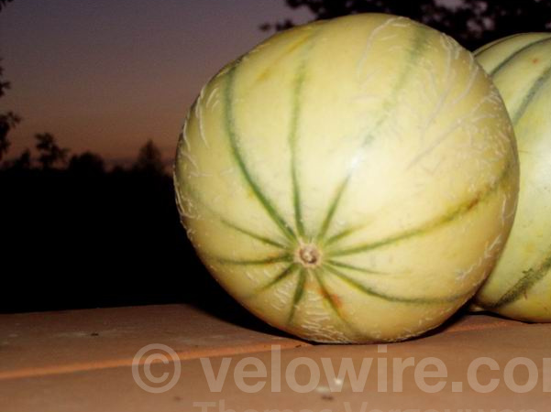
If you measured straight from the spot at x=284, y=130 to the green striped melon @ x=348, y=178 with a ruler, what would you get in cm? About 3.4 centimetres.
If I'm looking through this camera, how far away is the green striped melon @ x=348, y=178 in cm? Depth: 47.4 centimetres.
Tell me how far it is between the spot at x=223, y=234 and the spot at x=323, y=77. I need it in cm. I get 7.8 centimetres.
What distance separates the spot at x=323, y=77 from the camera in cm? It's roughly 49.3 centimetres from the lens.
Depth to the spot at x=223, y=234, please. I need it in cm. Its depth is about 50.4 centimetres.
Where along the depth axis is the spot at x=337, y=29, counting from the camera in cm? Somewhere near 51.7 centimetres.
